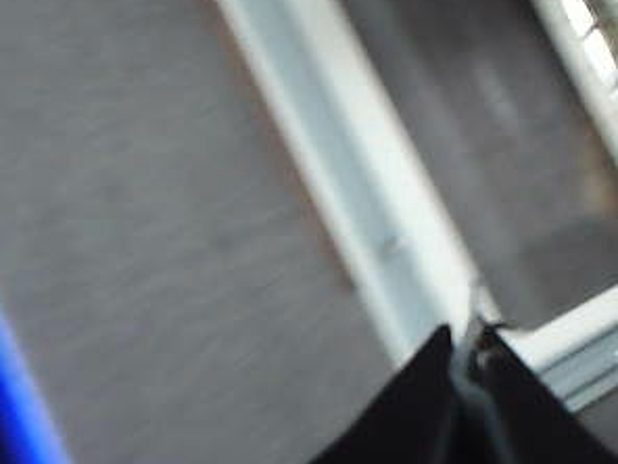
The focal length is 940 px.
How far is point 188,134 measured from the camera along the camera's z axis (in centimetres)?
37.4

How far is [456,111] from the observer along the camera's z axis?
40.8 centimetres

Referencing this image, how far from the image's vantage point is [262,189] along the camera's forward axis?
37.8cm

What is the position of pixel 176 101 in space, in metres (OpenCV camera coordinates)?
(-0.051, -0.051, 0.376)

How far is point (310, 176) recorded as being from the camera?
0.339 m

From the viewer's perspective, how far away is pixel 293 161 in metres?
0.384

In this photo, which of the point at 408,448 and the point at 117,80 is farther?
the point at 117,80

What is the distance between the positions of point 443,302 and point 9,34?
18.6cm

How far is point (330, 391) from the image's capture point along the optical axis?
36.7 cm

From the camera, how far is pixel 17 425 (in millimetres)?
338

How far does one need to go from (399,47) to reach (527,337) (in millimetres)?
140

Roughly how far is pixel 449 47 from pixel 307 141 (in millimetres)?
110

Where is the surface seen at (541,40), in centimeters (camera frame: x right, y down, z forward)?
(10.8, -9.0, 42.8)

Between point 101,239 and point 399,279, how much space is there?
0.108 meters

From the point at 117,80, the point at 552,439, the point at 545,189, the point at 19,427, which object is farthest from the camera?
the point at 545,189

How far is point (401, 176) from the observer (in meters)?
0.347

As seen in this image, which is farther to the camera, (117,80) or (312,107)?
(117,80)

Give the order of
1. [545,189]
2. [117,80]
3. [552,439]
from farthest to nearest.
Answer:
1. [545,189]
2. [117,80]
3. [552,439]

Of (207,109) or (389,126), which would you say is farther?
(207,109)

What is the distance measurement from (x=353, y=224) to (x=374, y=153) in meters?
0.029

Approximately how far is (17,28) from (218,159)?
0.281ft

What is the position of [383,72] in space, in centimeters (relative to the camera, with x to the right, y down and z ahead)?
(3.1, -6.9, 40.3)

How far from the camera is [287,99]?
0.340 meters
